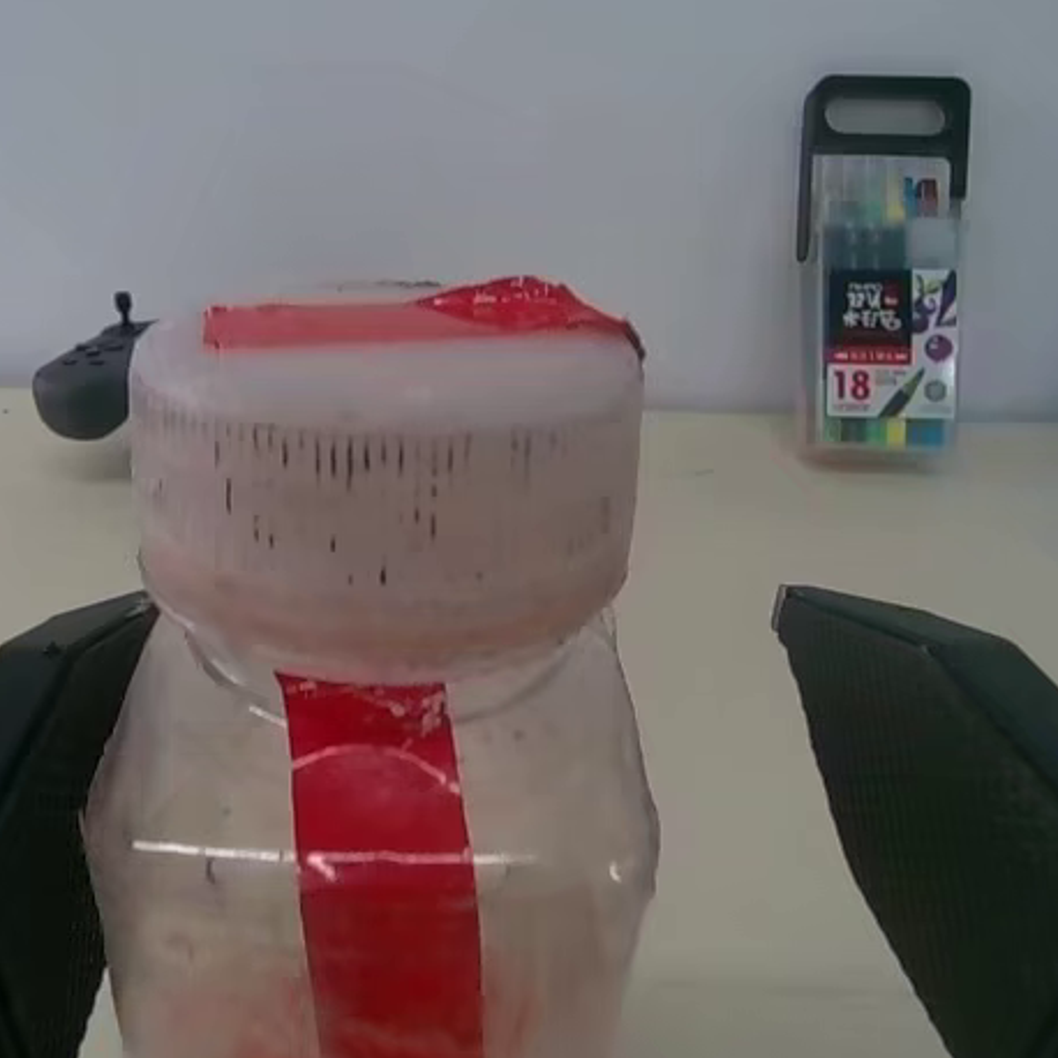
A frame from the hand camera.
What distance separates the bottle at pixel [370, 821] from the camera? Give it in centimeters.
approx. 6.8 centimeters

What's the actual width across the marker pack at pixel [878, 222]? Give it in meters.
approx. 0.074 meters

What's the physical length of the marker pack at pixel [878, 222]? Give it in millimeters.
approx. 202 millimeters

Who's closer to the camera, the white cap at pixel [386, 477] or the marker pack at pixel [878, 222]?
the white cap

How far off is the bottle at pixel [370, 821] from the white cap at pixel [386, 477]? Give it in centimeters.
approx. 2.6 centimeters

